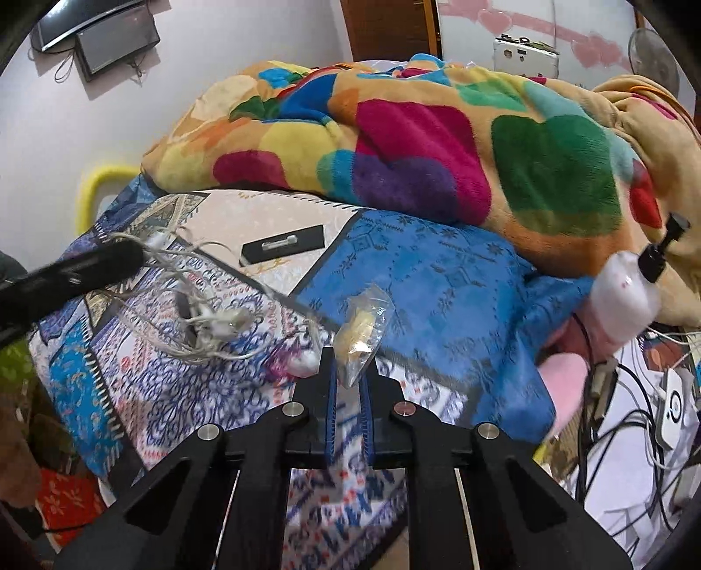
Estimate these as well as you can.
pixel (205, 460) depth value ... 5.2 cm
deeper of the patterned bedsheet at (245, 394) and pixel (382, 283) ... Pixel (382, 283)
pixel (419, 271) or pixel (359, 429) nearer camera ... Pixel (359, 429)
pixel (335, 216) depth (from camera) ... 22.8 cm
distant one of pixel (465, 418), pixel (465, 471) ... Pixel (465, 418)
